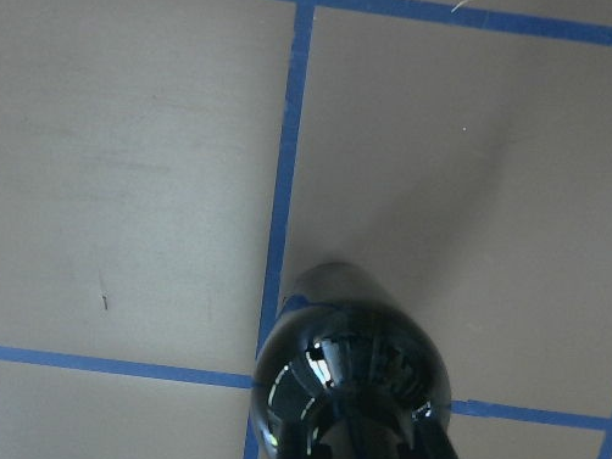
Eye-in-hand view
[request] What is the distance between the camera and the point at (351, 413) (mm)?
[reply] 163
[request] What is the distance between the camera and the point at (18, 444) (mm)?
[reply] 386
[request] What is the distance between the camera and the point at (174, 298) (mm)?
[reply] 355
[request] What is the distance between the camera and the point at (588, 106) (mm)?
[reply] 319
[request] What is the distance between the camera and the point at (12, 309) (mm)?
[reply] 360
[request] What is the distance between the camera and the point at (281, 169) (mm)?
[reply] 333
